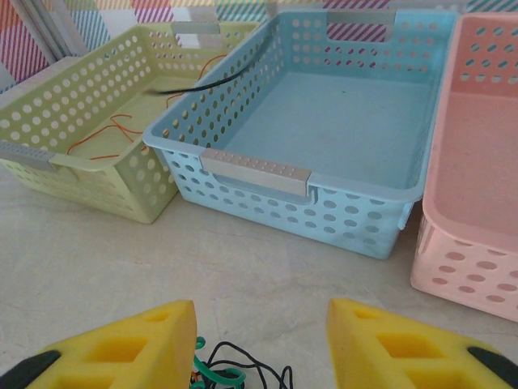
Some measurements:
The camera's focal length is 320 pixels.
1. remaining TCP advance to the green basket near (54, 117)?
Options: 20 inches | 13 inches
13 inches
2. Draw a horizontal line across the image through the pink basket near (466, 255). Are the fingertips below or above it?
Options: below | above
below
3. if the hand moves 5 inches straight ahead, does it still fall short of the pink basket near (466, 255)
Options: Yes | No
No
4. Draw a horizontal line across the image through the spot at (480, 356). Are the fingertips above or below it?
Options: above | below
above
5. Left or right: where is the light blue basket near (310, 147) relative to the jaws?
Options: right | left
right
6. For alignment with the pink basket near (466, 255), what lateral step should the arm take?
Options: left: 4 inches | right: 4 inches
right: 4 inches
